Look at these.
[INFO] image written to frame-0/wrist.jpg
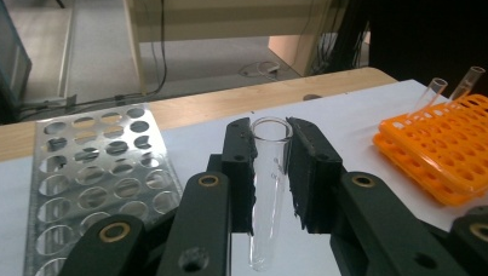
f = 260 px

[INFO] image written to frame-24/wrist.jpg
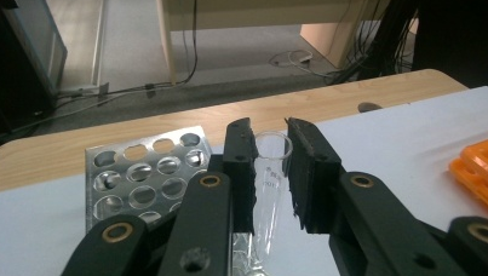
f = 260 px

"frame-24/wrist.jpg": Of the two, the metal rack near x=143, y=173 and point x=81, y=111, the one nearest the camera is the metal rack near x=143, y=173.
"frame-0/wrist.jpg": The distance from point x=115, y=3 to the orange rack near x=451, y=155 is 3.49 m.
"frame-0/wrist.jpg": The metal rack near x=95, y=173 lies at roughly 0.20 m from the camera.
